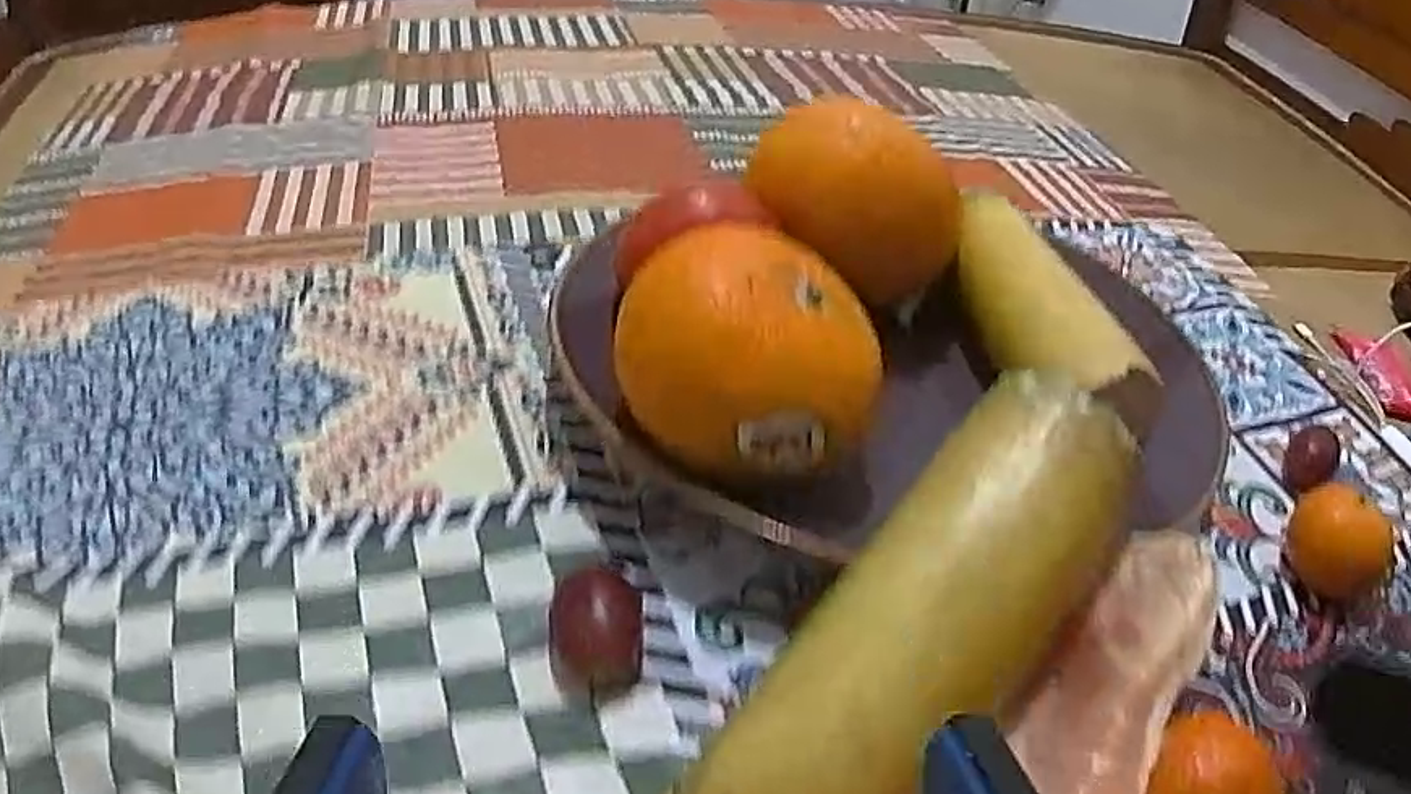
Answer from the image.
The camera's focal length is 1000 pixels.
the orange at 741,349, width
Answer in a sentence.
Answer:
A gripper closing on the orange at 741,349 needs an opening of about 6.0 cm.
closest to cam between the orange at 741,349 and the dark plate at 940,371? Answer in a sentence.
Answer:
Between the orange at 741,349 and the dark plate at 940,371, the lens is nearest to the orange.
